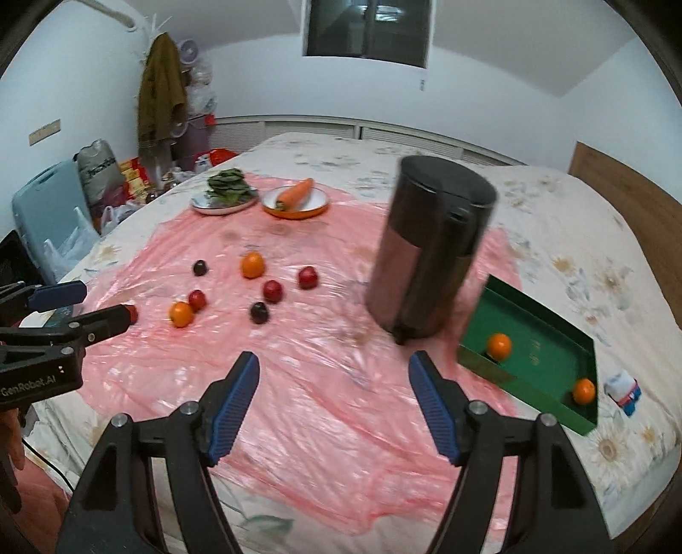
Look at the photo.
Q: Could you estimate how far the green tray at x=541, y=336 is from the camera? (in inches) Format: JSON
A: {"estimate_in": 14.7}
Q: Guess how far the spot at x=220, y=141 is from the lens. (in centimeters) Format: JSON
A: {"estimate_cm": 197.7}
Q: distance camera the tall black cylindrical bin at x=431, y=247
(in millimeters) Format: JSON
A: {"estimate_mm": 224}
